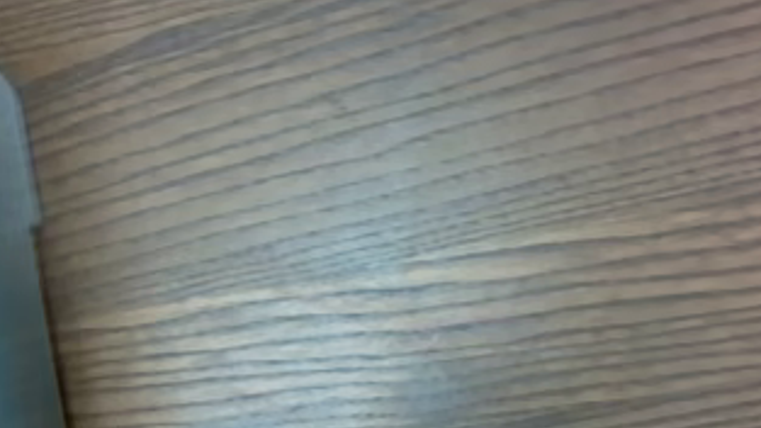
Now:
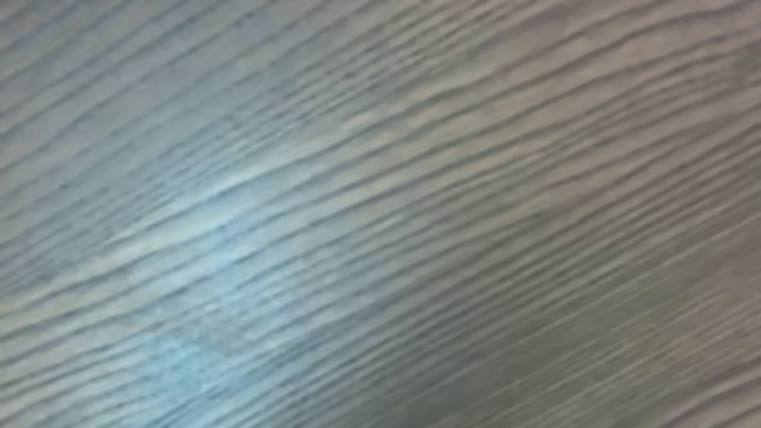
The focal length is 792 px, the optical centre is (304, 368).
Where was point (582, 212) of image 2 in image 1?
out of view
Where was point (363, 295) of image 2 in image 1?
[639, 385]
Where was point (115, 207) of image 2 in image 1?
[426, 230]
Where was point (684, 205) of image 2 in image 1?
out of view
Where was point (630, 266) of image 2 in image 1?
out of view
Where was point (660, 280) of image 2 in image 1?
out of view
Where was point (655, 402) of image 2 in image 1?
out of view
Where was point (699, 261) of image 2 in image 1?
out of view
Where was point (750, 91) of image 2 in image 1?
out of view
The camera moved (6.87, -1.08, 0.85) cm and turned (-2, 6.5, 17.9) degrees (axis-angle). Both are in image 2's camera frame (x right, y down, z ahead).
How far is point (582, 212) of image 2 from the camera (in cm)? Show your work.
In image 1: out of view, so can't triangulate
Depth by eye ≈ 32.2 cm
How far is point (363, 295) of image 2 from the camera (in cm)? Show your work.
In image 1: (639, 385)
Lens distortion: small
Corrected for the turn = (639, 385) rotated by (2, -6.5, -17.9) degrees = (525, 271)
Shift in x = 525 - 363 = 162 px
Pixels from centre = 525 - 304 = 221 px
Depth = (focal length · move right - pixels from centre · move ahead) / shift = (792 · 6.87 - 221 · 0.85) / 162 = (5441.04 - 187.85) / 162 = 5253.19 / 162 = 32.4 cm
